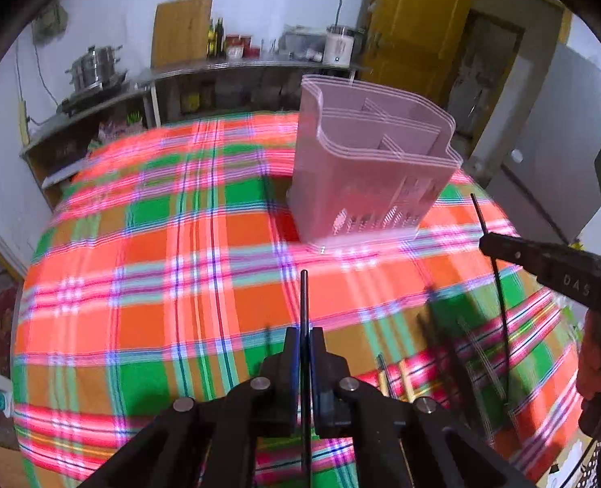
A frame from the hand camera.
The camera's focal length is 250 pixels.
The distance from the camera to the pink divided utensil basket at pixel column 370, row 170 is 7.1 inches.
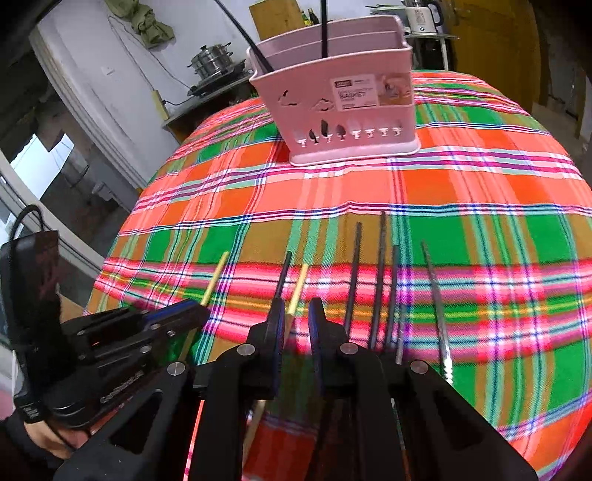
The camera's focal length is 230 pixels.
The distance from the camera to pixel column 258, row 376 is 2.7 inches.
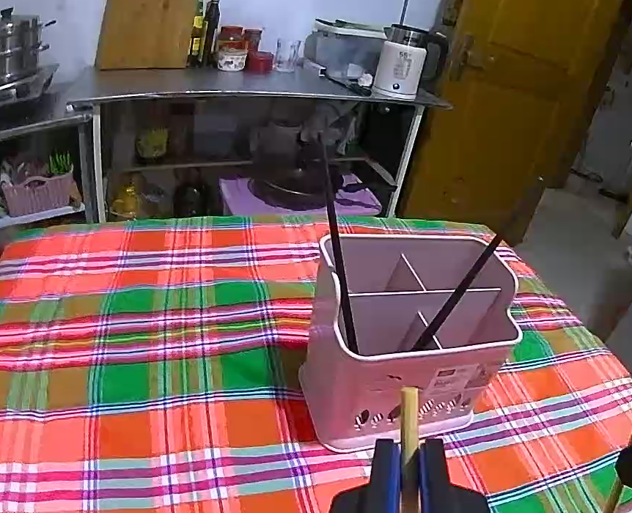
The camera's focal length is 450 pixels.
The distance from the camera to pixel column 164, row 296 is 18.1 inches.
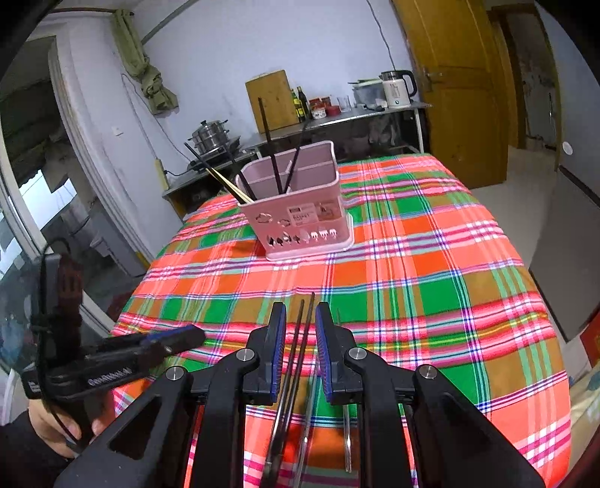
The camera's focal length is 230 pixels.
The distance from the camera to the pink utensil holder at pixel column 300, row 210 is 12.3 inches.
